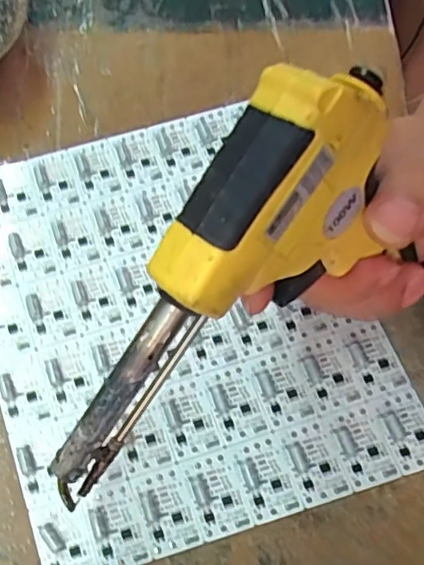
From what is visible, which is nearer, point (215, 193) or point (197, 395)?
point (215, 193)

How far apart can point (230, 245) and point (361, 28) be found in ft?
0.949

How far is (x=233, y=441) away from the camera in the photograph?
0.275 metres

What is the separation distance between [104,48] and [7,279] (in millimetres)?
176

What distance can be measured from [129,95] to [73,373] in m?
0.187

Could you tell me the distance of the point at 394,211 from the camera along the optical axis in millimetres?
222

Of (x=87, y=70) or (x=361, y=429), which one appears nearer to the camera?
(x=361, y=429)

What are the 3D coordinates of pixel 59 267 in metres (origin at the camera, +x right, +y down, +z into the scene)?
(-0.086, -0.008, 0.308)

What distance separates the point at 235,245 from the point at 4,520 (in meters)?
0.171

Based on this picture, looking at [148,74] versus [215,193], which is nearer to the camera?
[215,193]

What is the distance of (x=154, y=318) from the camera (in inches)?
8.04

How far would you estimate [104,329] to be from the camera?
0.967 ft

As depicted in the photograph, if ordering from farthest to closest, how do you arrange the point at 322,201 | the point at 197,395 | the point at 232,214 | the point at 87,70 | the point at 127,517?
the point at 87,70
the point at 197,395
the point at 127,517
the point at 322,201
the point at 232,214

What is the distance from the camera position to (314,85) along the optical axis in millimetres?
185

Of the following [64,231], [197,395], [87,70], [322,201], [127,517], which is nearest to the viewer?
[322,201]

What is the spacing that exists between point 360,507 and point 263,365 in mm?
83

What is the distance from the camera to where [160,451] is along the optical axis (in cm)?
26.7

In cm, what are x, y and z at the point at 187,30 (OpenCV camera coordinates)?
(-2.0, -16.3, 40.4)

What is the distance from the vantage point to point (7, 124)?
1.157 feet

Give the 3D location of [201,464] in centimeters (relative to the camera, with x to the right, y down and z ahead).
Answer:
(-0.5, 9.0, 26.7)

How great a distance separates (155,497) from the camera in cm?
25.6

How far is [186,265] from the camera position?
19.2cm

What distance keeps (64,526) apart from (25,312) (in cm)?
11.6
